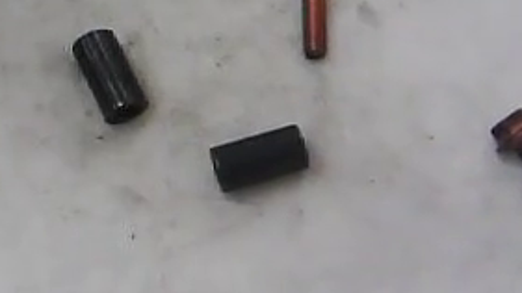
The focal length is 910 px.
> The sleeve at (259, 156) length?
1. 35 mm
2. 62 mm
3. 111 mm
1. 35 mm
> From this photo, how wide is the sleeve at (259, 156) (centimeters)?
1.7 cm
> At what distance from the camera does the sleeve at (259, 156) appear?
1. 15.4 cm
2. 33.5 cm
2. 33.5 cm
